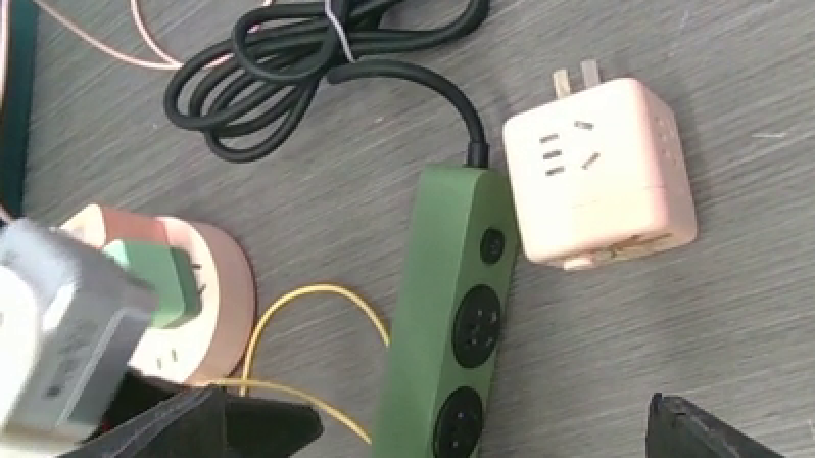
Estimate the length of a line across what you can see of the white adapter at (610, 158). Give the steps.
True size: about 6.9 cm
Edge pixels: (510, 182), (680, 143)
Size in the image = sqrt((680 - 510)^2 + (182 - 143)^2) = 174 px
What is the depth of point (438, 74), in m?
0.367
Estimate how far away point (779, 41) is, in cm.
31.0
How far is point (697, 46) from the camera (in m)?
0.327
